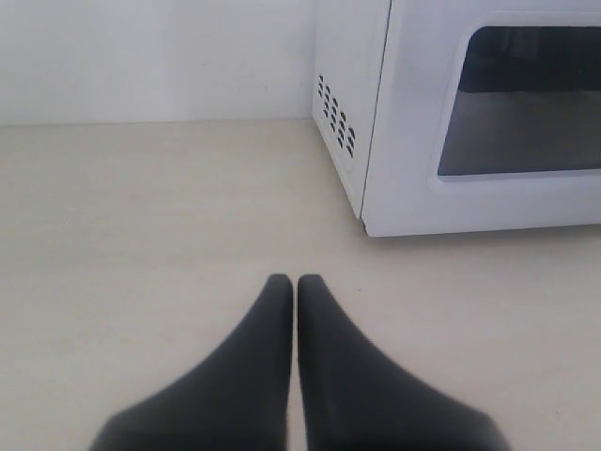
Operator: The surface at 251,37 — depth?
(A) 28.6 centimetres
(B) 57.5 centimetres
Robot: (B)
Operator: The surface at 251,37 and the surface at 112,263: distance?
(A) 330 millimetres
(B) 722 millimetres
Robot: (A)
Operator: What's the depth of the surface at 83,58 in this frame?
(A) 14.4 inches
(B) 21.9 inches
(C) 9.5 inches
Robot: (B)
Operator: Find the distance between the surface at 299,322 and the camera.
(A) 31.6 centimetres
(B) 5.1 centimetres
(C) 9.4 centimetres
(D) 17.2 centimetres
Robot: (C)
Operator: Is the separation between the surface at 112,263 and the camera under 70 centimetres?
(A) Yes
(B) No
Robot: (A)
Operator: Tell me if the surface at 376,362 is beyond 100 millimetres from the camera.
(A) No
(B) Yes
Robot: (A)
